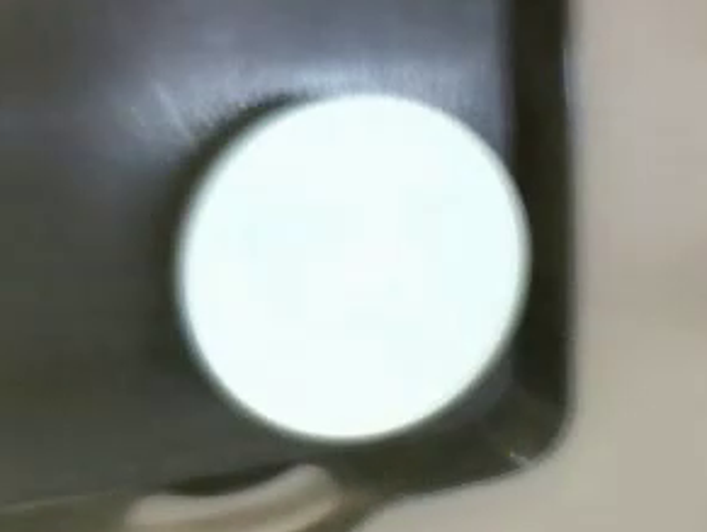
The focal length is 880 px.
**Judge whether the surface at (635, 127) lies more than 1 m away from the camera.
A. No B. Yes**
A

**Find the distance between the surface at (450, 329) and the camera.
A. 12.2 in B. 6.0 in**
A

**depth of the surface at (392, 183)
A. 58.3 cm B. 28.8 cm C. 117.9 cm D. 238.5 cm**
B

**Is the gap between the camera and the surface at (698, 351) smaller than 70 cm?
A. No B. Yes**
B

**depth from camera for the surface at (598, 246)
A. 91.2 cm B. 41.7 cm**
B

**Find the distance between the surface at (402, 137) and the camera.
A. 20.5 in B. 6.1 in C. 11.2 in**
C

